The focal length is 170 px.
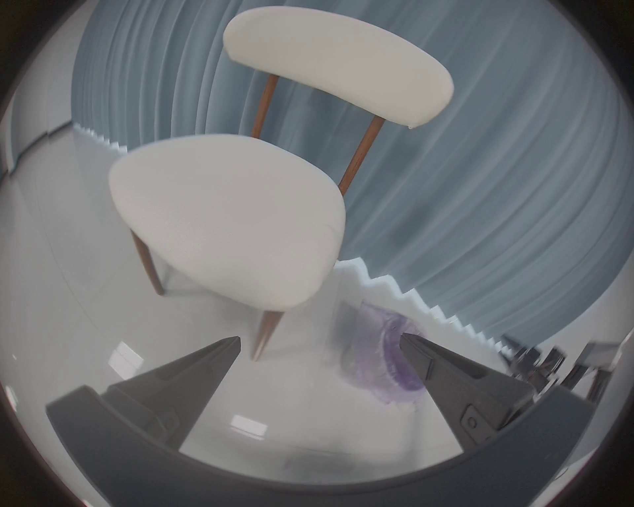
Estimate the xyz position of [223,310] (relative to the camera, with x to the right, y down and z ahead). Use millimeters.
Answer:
(-312, 189, 516)

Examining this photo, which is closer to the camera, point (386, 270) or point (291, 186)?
point (291, 186)

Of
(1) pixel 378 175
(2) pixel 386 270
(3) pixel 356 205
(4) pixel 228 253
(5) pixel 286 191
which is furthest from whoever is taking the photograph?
(2) pixel 386 270

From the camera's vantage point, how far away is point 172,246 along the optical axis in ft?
0.459

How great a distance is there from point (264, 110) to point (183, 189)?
0.368 m

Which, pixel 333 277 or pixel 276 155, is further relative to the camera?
pixel 333 277

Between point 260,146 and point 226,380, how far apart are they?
2.090ft

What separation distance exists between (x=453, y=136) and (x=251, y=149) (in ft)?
1.917

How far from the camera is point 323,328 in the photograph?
62.2cm

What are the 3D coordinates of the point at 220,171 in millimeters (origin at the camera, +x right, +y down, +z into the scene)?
(-152, -131, 233)

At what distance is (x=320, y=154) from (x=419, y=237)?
1.617 feet

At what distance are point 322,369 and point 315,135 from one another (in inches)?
31.25

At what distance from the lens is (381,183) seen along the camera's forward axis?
1.839 feet

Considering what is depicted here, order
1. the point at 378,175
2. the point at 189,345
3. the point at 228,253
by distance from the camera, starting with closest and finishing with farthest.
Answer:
the point at 228,253, the point at 189,345, the point at 378,175

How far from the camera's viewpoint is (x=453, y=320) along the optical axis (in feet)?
3.046

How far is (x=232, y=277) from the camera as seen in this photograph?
14.9 centimetres

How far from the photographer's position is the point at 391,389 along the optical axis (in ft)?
1.123

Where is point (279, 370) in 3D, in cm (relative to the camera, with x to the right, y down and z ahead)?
(-11.5, 36.8, 47.0)

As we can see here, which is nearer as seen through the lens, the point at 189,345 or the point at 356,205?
the point at 189,345

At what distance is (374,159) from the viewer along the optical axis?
1.745ft

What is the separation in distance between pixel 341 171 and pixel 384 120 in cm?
26.9

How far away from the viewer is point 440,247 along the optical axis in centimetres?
66.0

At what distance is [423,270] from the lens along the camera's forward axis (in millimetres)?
754
